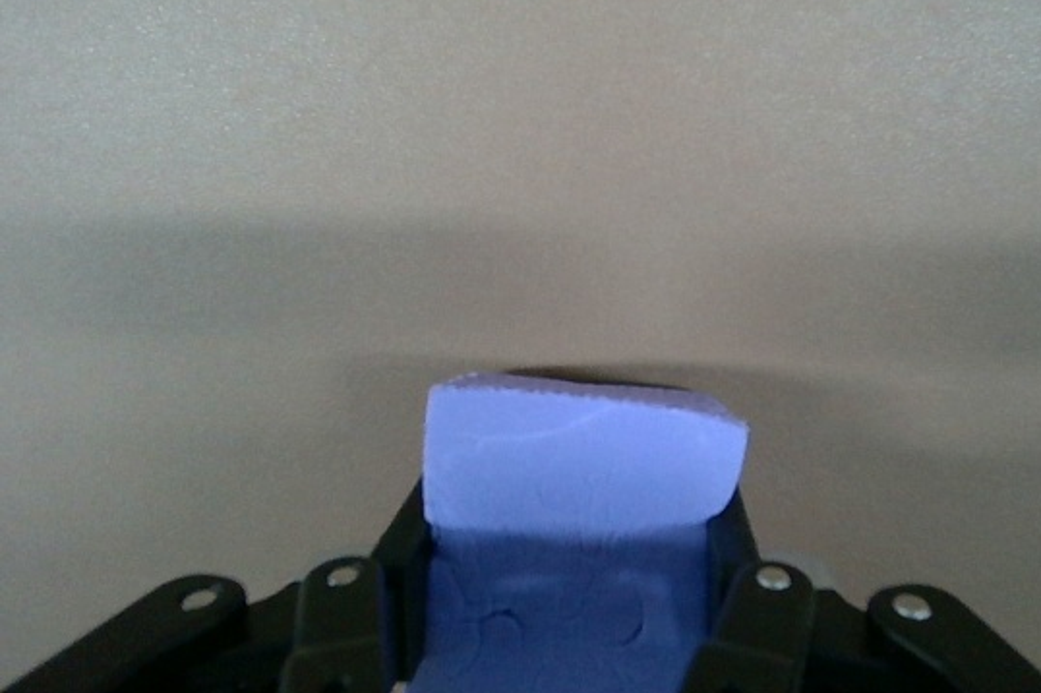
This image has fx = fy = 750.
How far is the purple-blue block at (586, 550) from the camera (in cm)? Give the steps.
Physical size ≈ 4.6 cm
Opposite edges: (437, 539), (705, 559)
Size in pixels = sqrt((705 - 437)^2 + (559 - 539)^2) = 269 px
Depth = focal length * physical size / size in pixels = 750 * 4.6 / 269 = 12.8 cm
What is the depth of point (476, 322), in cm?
19.3
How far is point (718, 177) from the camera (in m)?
0.186
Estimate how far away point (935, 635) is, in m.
0.101
